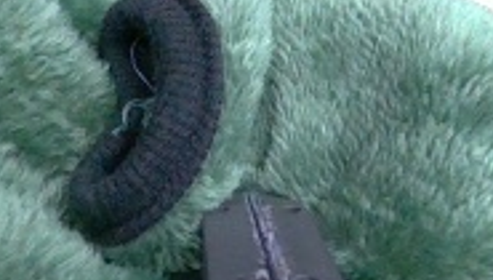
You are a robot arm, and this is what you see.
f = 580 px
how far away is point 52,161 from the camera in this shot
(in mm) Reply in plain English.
Seen from the camera, point 52,161 lies at a depth of 91 millimetres.

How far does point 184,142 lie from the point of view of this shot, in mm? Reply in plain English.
As far as I can tell, point 184,142 is 91 millimetres from the camera.

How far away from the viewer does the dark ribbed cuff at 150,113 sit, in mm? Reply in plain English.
The z-distance from the camera to the dark ribbed cuff at 150,113 is 92 millimetres.

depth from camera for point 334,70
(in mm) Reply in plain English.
The z-distance from the camera to point 334,70 is 99 millimetres.

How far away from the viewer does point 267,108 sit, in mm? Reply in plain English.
The z-distance from the camera to point 267,108 is 100 millimetres.

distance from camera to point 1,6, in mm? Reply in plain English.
The camera is separated from point 1,6 by 83 millimetres.

